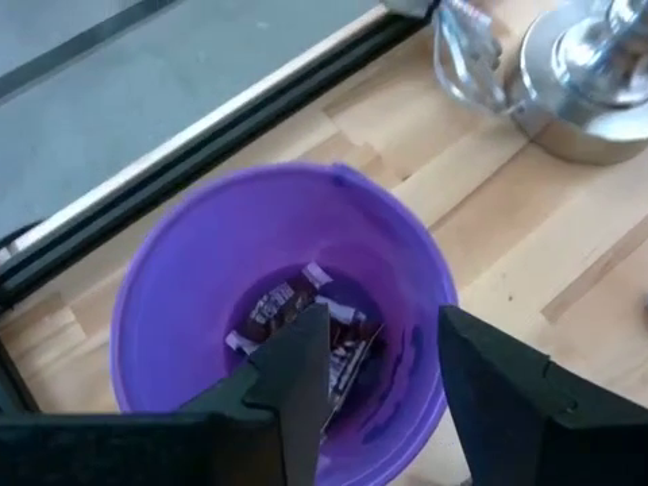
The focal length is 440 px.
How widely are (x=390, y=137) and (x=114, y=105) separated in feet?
4.194

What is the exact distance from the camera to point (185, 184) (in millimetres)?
325

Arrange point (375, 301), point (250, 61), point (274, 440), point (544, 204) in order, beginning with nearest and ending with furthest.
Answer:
point (274, 440)
point (375, 301)
point (544, 204)
point (250, 61)

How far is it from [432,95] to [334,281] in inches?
6.76

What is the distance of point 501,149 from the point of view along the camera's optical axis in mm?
328

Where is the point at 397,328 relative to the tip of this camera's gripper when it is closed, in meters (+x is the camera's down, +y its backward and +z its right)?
(0.032, -0.155, 0.029)

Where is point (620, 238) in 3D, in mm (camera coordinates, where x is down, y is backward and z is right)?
(-3, -303, 214)

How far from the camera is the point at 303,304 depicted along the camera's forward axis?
283 mm

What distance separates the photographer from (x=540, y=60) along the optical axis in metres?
0.310

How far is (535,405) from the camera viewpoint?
0.060 m

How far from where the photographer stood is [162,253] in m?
0.203

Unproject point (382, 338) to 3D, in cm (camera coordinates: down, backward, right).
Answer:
(6.1, -28.0, 3.8)

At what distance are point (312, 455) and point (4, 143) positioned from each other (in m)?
1.611

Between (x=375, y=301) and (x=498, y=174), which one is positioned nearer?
(x=375, y=301)

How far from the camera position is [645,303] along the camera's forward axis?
289mm

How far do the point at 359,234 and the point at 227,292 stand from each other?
0.094 metres

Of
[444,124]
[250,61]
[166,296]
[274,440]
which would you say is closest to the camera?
[274,440]

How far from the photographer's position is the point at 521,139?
1.080 feet

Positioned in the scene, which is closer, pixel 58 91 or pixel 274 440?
pixel 274 440

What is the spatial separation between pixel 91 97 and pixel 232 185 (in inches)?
55.66

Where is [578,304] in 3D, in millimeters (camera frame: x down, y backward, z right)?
(42, -291, 176)

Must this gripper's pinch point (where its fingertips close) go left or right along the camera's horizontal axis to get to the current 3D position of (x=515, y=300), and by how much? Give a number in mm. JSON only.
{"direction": "right", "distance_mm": 116}

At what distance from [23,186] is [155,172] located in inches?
48.28

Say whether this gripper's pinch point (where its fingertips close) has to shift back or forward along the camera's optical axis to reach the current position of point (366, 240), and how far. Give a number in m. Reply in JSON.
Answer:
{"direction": "forward", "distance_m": 0.139}

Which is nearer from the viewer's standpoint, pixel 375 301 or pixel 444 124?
pixel 375 301

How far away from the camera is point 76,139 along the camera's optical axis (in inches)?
52.30

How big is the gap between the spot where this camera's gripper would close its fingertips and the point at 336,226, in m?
0.144
